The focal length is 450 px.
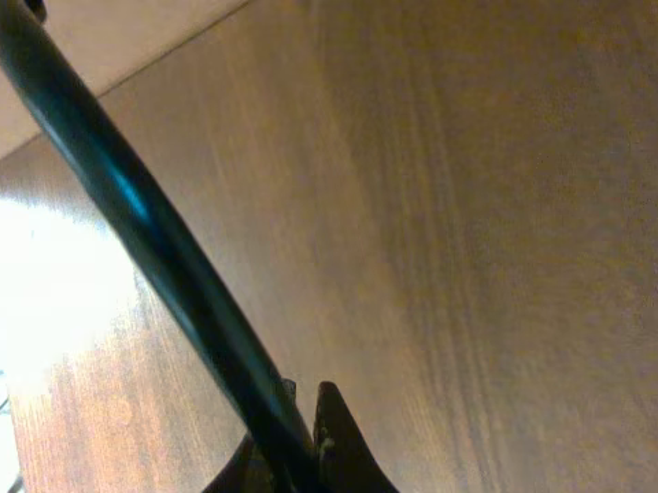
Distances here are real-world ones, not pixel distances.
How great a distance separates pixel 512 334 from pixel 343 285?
107mm

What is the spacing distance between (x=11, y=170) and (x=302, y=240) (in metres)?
0.321

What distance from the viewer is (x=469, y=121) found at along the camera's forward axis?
276 mm

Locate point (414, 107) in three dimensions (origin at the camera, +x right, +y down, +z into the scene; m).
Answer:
(0.055, -0.090, 0.288)

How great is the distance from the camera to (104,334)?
0.370 m

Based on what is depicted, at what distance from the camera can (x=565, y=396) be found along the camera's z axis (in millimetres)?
249

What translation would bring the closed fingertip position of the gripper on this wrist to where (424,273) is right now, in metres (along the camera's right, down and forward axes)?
(0.063, -0.017, 0.185)

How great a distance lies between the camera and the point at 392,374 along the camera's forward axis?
0.930 feet

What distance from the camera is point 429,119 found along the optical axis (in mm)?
285

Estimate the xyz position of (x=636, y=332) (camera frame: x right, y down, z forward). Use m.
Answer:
(0.164, 0.046, 0.240)

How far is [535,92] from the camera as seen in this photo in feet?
0.865

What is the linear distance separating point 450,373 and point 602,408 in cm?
8.1

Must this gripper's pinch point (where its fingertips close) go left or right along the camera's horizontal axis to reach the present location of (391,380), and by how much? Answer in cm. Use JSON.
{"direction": "right", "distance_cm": 4.3}

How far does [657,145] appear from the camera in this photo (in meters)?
0.241

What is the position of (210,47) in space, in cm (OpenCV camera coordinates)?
(-9.4, -15.7, 34.7)

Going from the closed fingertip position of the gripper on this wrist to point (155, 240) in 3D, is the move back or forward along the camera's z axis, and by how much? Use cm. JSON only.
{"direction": "back", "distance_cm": 4.2}

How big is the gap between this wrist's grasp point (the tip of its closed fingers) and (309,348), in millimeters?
213

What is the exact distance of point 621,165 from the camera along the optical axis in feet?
0.809

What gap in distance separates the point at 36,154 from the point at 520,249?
42.7cm

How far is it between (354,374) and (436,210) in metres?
0.119

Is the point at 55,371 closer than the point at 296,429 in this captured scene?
No

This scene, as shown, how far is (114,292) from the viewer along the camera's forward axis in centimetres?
36.8

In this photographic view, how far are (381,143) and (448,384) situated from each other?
0.158 meters

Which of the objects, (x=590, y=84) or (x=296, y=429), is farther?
(x=590, y=84)

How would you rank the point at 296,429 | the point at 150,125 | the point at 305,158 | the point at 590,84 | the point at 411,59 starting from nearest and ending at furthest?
the point at 296,429 → the point at 590,84 → the point at 411,59 → the point at 305,158 → the point at 150,125

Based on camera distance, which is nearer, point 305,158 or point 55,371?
point 305,158

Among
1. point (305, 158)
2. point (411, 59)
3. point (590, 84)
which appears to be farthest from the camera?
point (305, 158)
